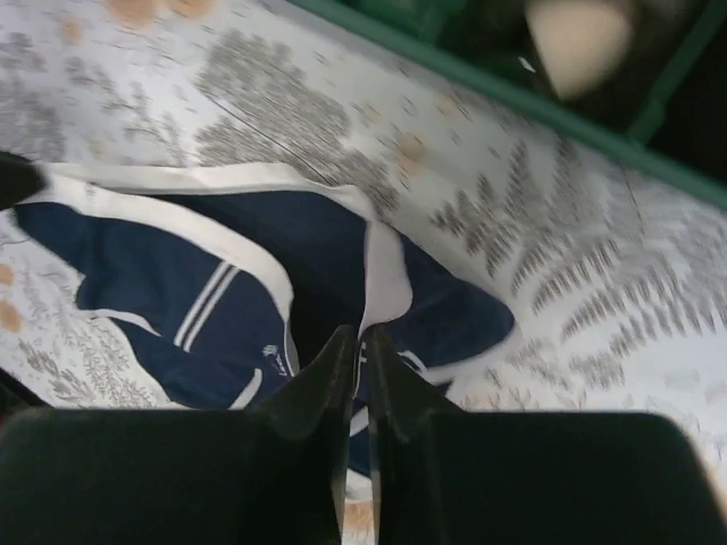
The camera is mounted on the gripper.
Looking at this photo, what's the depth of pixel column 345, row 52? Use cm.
20.4 centimeters

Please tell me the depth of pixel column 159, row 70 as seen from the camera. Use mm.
244 millimeters

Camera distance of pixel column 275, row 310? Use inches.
9.3 inches

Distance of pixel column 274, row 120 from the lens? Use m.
0.227 meters

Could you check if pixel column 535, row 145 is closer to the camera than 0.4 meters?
Yes

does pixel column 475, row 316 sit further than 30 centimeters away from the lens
No

